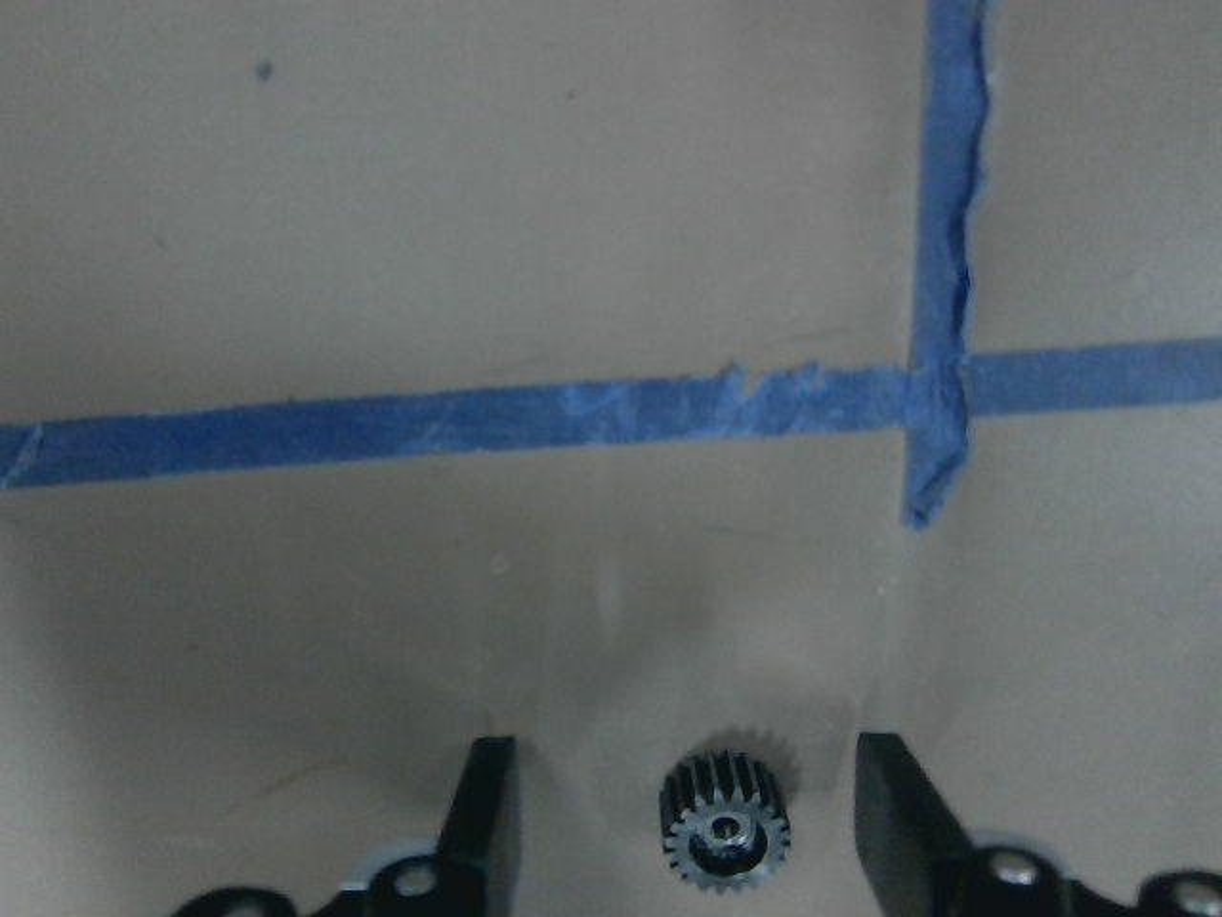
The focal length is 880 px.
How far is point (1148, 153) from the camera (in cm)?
12.6
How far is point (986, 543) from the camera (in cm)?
14.4
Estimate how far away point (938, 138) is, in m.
0.12
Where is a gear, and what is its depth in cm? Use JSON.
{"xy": [722, 807], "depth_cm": 14.9}
